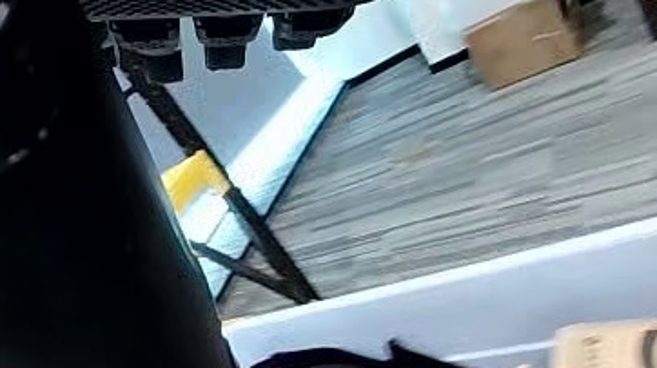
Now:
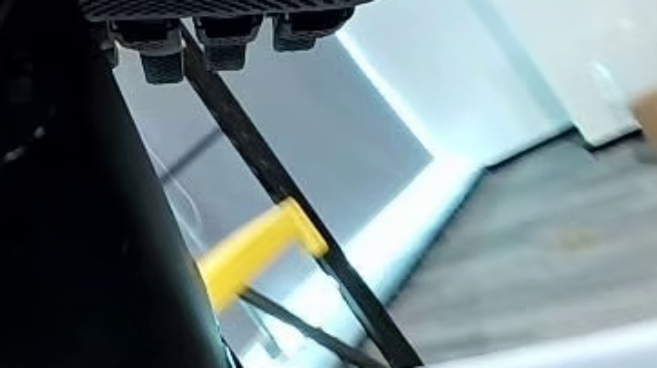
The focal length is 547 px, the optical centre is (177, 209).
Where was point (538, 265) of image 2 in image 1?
[390, 176]
